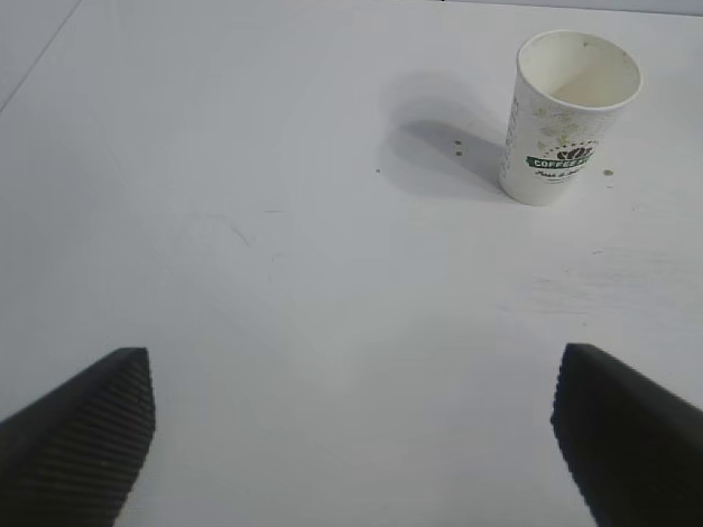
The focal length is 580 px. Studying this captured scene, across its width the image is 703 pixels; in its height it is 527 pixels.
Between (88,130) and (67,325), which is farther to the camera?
(88,130)

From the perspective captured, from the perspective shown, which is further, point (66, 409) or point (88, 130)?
point (88, 130)

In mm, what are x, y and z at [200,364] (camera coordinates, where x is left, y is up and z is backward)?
(102, -68, -396)

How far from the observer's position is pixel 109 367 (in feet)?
0.354

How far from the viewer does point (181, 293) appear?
0.427 metres

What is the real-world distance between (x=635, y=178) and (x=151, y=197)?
40.4 centimetres

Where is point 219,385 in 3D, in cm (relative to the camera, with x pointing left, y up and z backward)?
(8.7, -8.0, -38.8)

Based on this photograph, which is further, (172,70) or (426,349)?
(172,70)

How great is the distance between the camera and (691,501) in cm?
8.0

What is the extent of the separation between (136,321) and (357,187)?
0.201 metres

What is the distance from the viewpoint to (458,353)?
398 mm

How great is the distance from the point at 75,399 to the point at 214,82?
0.512 metres

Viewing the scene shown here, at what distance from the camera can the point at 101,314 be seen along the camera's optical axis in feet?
1.372

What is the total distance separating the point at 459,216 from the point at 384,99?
6.06 inches

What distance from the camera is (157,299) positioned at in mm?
424

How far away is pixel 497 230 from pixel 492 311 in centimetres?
7.4

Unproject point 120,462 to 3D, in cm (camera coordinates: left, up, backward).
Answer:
(4.3, -3.7, -11.0)

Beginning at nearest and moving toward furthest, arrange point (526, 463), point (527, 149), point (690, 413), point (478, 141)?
point (690, 413), point (526, 463), point (527, 149), point (478, 141)

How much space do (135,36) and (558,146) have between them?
1.461ft

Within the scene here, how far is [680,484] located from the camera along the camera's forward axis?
0.082 meters

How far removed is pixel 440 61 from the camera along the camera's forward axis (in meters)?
0.578

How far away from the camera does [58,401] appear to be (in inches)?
3.77

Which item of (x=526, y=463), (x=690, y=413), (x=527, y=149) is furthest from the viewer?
(x=527, y=149)
